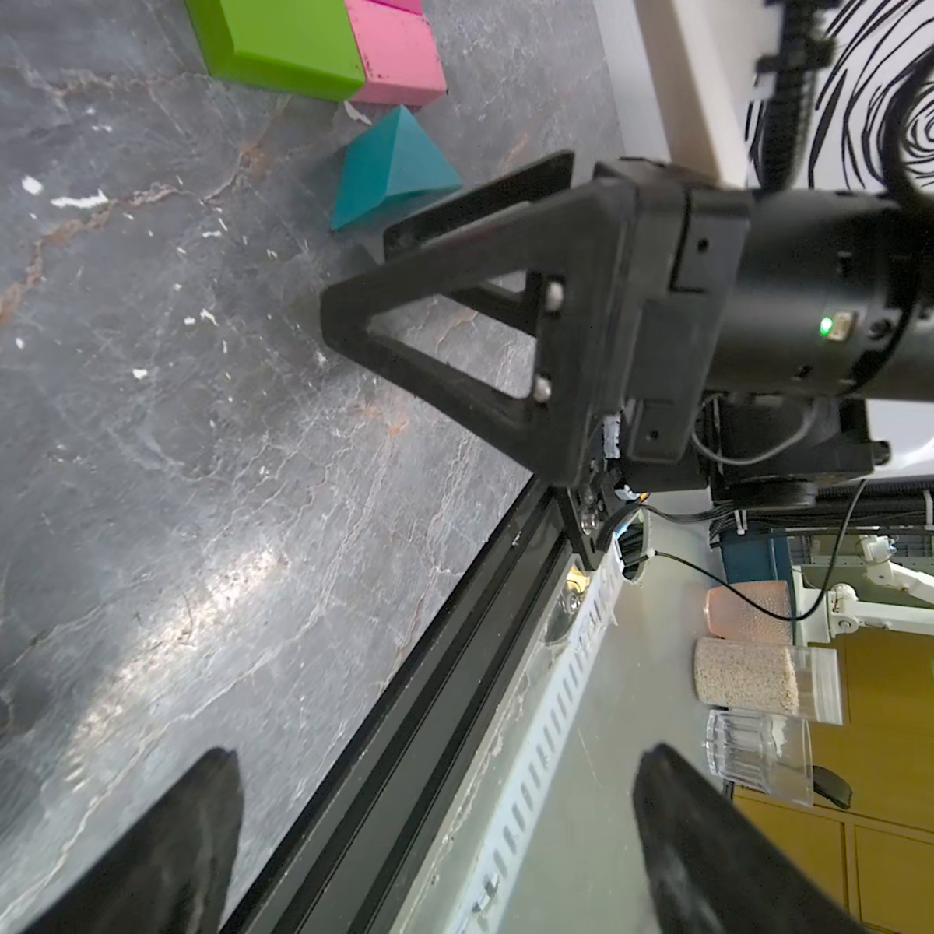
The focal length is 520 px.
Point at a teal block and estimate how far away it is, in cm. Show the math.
Position in the image: (396, 170)
Edges: (332, 221), (434, 143)
Apparent span = √((434 - 332)² + (221 - 143)²) = 128 px
Actual span ≈ 4.8 cm
Distance from the camera = focal length · actual span / apparent span = 520 · 4.8 / 128 = 19.5 cm
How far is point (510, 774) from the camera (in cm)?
25.8
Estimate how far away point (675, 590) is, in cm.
51.5
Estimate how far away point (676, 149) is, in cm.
13.7
